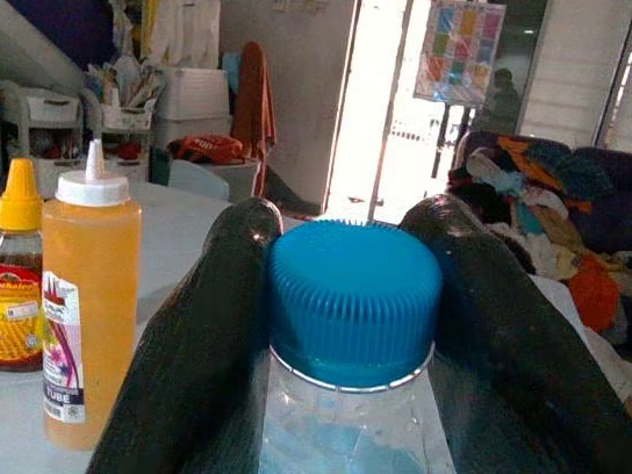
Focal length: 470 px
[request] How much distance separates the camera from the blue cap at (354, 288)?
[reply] About 68 mm.
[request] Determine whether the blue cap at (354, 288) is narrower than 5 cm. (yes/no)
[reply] Yes.
